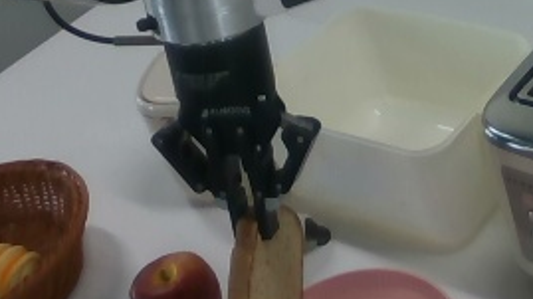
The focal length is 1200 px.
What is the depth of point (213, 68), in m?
0.862
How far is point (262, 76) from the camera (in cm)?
88.7
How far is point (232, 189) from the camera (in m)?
0.939
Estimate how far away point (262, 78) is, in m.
0.887
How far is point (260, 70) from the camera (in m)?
0.884
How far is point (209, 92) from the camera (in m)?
0.870
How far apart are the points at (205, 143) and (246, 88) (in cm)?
6.7
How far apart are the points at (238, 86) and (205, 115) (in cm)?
5.5
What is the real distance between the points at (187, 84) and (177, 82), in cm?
1.1
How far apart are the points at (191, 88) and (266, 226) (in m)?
0.137
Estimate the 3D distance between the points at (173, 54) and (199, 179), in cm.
11.8
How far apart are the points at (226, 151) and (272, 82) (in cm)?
6.7
